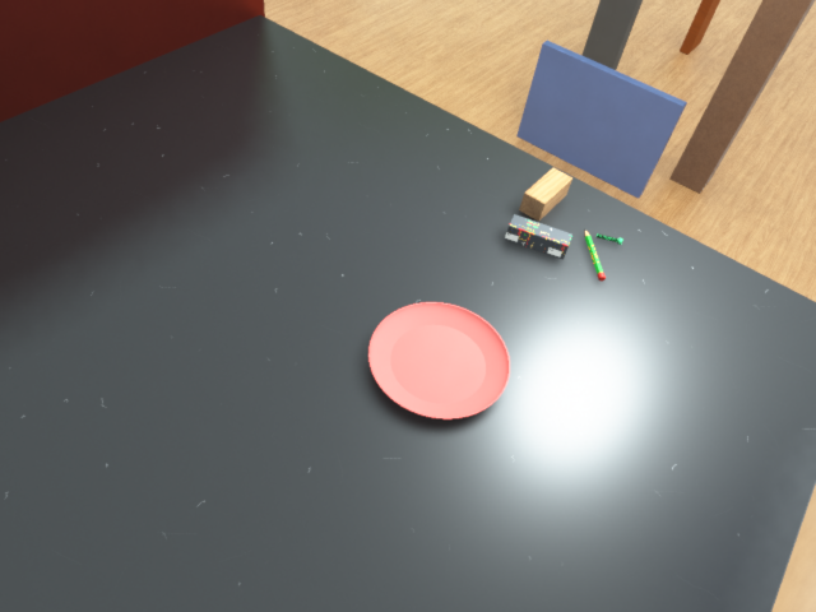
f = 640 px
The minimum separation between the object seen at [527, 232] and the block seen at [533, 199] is 3.4 cm.
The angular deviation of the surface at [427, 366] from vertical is 90°.
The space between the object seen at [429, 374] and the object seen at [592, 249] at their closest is 19.4 cm.
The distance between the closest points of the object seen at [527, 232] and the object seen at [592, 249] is 2.9 cm.
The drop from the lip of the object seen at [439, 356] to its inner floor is 1.2 cm.
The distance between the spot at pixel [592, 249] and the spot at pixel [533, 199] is 11.2 cm.
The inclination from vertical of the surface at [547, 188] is 89°.
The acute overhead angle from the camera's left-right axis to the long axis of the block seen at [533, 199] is 52°.
